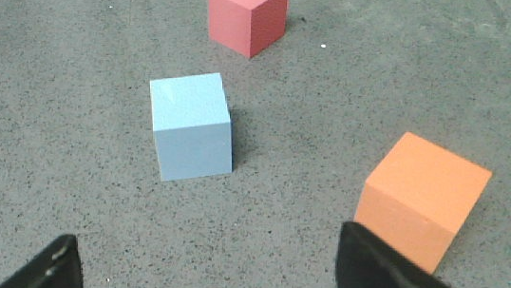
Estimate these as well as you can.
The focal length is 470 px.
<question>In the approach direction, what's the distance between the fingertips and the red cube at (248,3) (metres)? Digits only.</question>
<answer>0.388</answer>
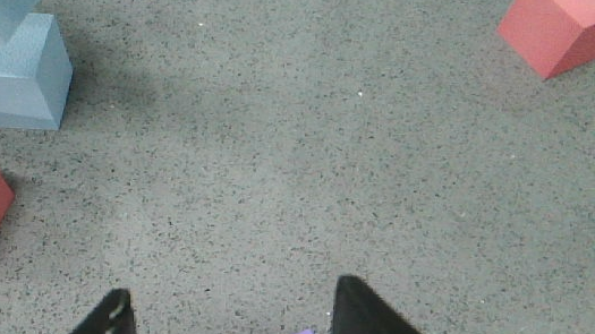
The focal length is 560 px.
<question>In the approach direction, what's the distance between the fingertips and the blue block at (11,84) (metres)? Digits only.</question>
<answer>0.278</answer>
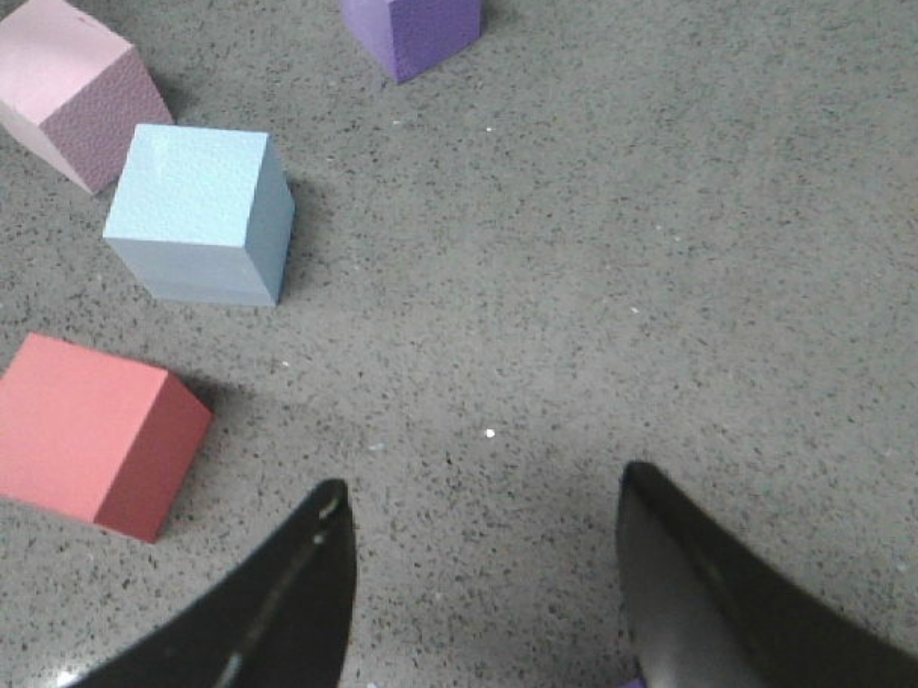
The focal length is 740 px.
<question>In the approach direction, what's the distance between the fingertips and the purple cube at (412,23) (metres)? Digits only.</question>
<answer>0.332</answer>
